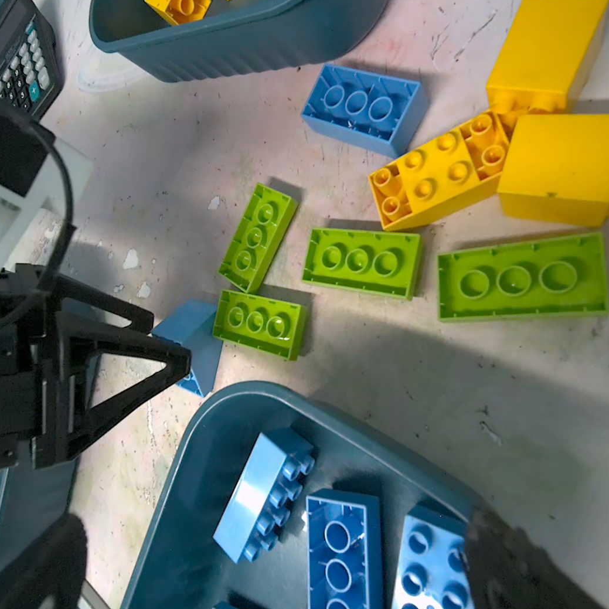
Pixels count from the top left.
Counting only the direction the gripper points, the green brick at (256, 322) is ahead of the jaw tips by 161 mm.
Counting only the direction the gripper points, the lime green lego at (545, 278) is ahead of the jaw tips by 95 mm.
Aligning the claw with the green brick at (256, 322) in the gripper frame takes 4 mm left and 37 mm down.
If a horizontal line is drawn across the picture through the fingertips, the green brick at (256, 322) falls above it.
